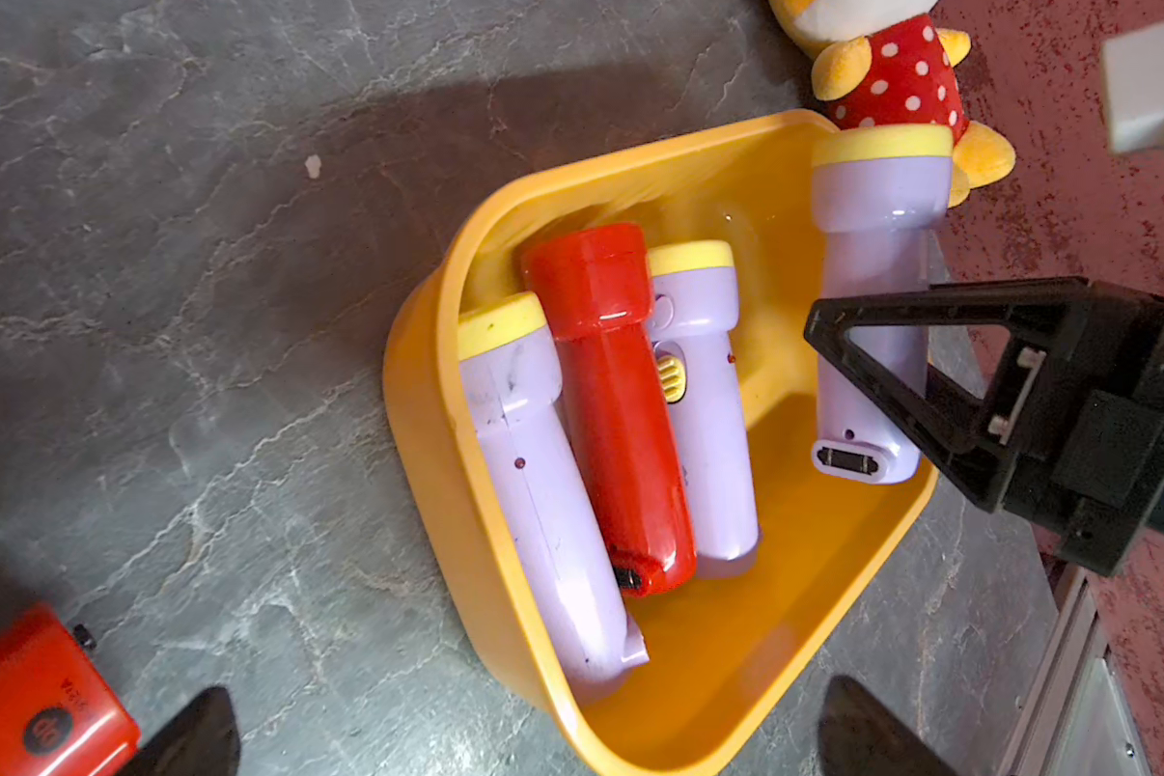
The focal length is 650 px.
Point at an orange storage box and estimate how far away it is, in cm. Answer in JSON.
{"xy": [732, 657], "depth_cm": 21.8}
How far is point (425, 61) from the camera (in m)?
0.242
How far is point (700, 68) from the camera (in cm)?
34.5
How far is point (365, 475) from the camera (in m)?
0.204
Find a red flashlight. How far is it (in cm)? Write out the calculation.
Location: (590, 280)
Endpoints: (579, 231), (655, 592)
Span in the image = √((655 − 579)² + (592 − 231)²) = 369 px
True span ≈ 11.7 cm
Depth = focal length × true span / span in the image = 650 × 11.7 / 369 = 20.6 cm
